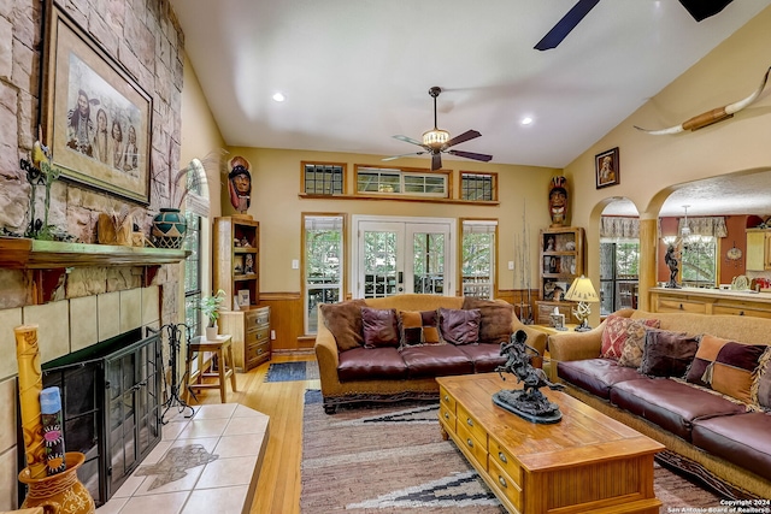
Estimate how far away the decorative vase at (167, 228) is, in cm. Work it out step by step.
Edge pixels: (169, 208), (169, 248)
True size ≈ 28.7 cm
Apparent size = 248 - 208 = 40 px
Focal length ≈ 350 px
Depth = focal length × true size / apparent size = 350 × 28.7 / 40 = 251.1 cm
